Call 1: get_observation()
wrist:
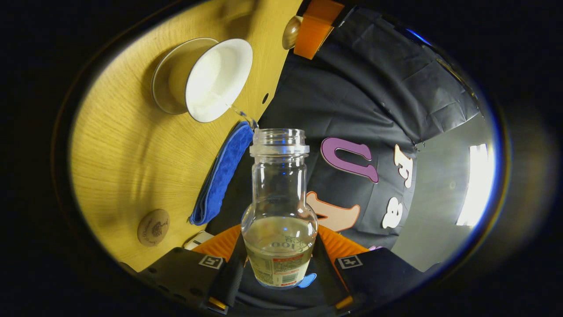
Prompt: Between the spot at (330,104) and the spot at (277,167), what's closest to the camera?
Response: spot at (277,167)

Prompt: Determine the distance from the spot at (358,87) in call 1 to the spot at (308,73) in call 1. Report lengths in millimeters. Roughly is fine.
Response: 357

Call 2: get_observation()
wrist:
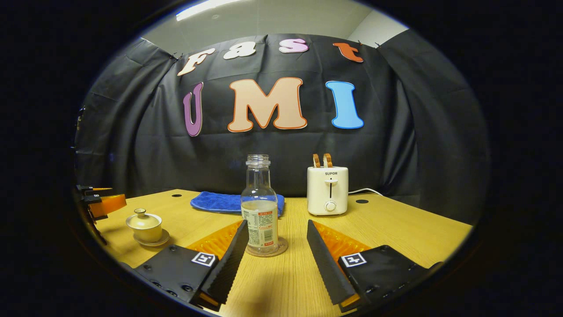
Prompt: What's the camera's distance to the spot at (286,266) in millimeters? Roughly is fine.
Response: 178

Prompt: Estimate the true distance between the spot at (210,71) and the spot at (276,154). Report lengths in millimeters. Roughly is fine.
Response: 797

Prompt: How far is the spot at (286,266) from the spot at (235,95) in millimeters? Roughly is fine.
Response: 799

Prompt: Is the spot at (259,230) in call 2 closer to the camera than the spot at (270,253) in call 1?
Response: no

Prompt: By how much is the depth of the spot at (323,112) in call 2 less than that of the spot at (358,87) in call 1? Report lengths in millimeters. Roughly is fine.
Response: 140

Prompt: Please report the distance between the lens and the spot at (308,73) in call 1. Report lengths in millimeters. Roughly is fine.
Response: 729

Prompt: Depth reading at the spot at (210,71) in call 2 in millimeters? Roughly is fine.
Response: 671

